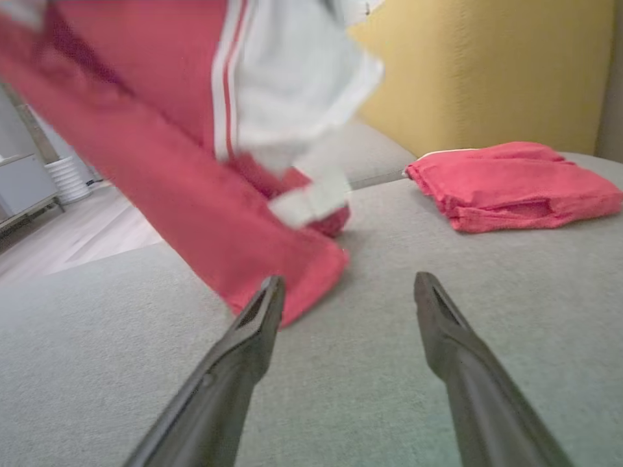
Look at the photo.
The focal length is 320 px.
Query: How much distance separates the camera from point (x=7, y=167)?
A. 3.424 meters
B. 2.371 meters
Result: B
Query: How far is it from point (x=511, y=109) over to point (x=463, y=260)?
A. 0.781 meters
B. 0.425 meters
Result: B
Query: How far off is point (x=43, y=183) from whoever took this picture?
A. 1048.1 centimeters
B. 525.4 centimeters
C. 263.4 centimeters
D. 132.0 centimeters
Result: C
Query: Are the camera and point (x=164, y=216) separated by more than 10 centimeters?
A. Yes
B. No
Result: A
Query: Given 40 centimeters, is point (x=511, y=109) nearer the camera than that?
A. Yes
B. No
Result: B
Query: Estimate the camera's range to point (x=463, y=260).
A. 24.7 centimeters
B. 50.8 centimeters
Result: A
